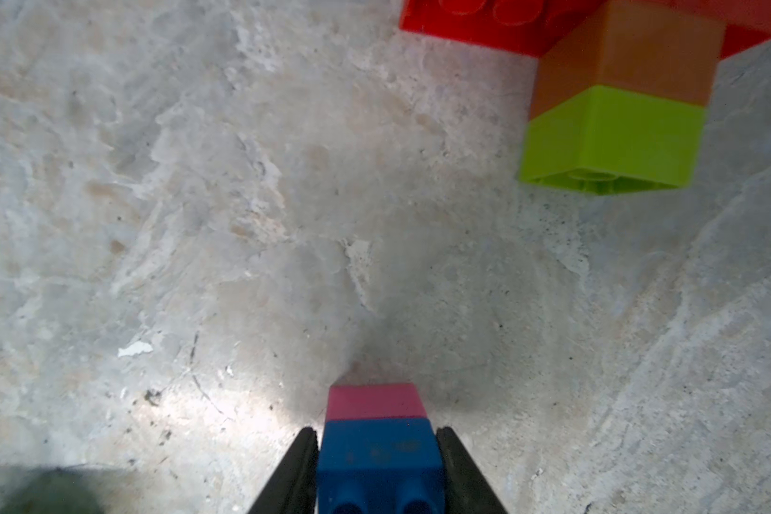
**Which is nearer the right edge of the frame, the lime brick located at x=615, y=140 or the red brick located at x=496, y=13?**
the lime brick

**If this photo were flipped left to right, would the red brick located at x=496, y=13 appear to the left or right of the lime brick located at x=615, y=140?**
right

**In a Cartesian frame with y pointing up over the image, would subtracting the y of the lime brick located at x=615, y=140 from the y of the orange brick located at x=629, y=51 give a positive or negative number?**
positive

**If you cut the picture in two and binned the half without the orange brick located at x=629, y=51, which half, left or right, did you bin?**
left

